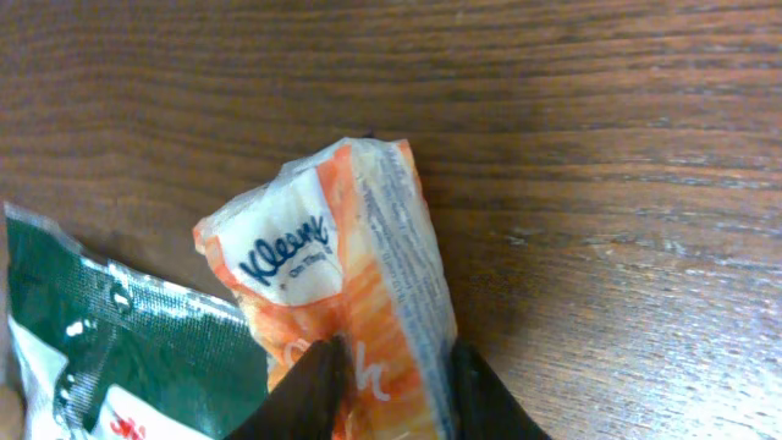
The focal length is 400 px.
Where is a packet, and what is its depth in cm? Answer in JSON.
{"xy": [315, 245], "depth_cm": 8.4}
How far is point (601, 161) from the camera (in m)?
0.082
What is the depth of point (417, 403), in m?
0.080
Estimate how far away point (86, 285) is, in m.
0.148
